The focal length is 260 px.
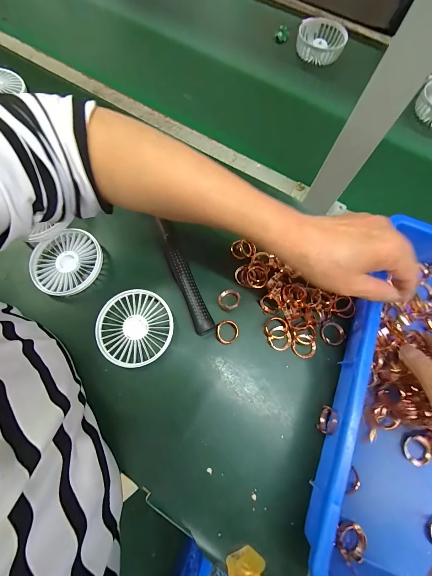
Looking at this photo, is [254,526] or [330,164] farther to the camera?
[330,164]

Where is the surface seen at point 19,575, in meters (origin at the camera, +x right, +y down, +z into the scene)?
(-0.113, 0.165, 0.151)

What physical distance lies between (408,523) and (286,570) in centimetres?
13.5

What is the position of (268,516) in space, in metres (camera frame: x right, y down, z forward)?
(0.053, 0.230, 0.264)

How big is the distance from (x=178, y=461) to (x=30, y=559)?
145 millimetres

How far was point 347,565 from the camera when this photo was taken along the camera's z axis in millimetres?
245

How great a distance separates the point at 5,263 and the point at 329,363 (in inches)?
16.83

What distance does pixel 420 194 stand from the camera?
0.473m

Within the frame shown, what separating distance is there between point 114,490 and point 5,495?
11.1cm

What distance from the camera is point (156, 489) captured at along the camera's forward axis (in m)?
0.270

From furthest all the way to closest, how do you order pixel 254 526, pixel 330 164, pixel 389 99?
pixel 330 164 → pixel 254 526 → pixel 389 99

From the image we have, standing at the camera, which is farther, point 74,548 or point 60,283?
point 60,283

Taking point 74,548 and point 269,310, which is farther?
point 269,310

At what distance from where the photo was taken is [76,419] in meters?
0.234

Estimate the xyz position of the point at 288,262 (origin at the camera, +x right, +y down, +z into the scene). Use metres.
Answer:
(0.061, -0.021, 0.220)

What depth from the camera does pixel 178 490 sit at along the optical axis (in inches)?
10.67

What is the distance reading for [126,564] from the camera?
82.9cm

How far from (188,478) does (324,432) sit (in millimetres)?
152

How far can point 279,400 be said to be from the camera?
0.303 metres

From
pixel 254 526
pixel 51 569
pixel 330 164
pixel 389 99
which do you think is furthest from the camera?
pixel 330 164

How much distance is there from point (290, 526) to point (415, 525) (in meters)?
0.129

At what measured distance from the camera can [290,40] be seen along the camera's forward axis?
0.535m

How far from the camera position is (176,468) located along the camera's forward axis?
279mm
